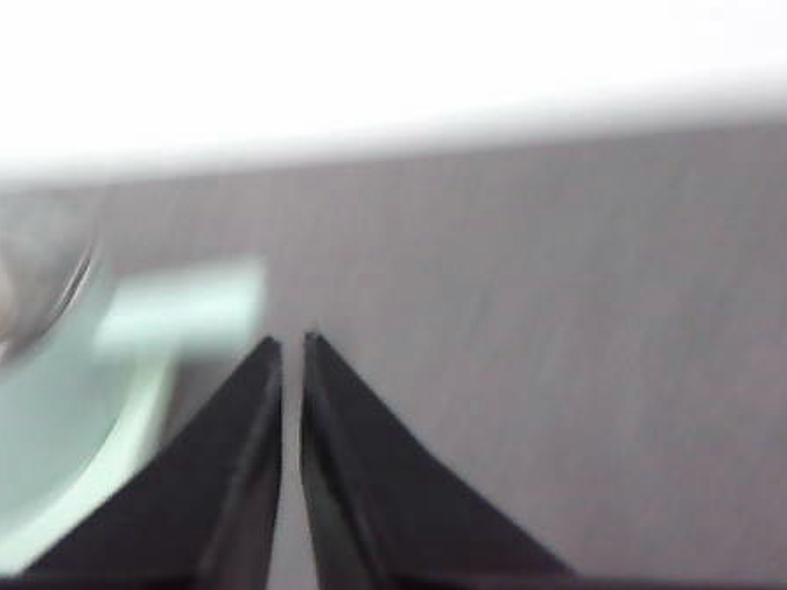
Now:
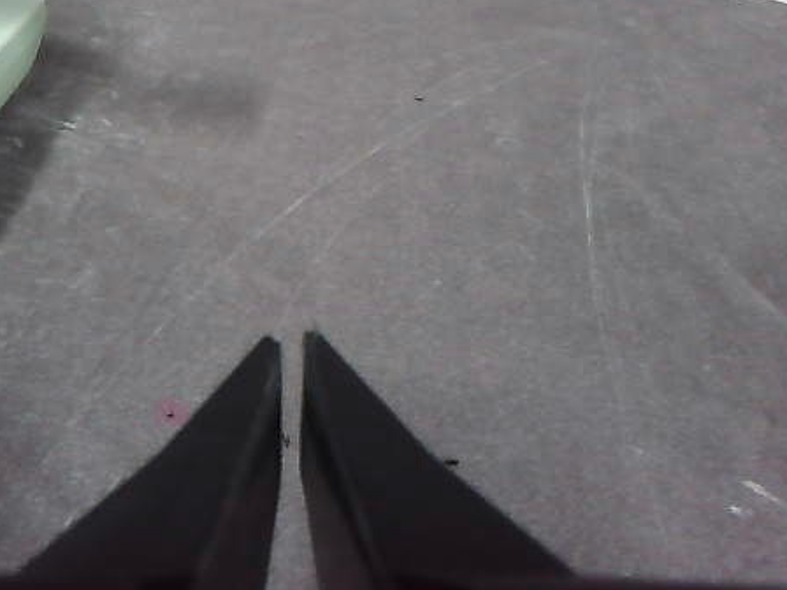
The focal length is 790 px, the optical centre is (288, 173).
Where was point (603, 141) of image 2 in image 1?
[651, 326]
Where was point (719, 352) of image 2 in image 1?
[770, 538]
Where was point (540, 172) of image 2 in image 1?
[600, 377]
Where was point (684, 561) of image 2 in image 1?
out of view
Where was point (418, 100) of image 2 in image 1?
[486, 320]
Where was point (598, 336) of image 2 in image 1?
[666, 545]
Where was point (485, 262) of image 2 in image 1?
[565, 487]
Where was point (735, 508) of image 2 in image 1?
out of view
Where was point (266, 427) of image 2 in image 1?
on the gripper
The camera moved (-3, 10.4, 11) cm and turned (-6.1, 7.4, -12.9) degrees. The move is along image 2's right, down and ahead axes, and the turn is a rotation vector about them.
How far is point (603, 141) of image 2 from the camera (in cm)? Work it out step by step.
In image 1: (651, 326)
Lens distortion: small
Without the rotation = (651, 326) rotated by (6.1, -7.4, 12.9) degrees = (498, 297)
Shift in y = 297 - 141 = 156 px
Pixels from centre = 297 - 173 = 124 px
Depth = (focal length * move down - pixels from centre * move ahead) / shift = (790 * 10.4 - 124 * 11) / 156 = (8216 - 1364) / 156 = 6852 / 156 = 43.9 cm
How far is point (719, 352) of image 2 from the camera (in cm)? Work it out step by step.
In image 1: (770, 538)
Lens distortion: small
Without the rotation = (770, 538) rotated by (6.1, -7.4, 12.9) degrees = (549, 499)
Shift in x = 549 - 719 = -170 px
Pixels from centre = 549 - 288 = 261 px
Depth = (focal length * move right - pixels from centre * move ahead) / shift = (790 * (-3) - 261 * 11) / (-170) = (-2370 - 2871) / (-170) = -5241 / (-170) = 30.8 cm
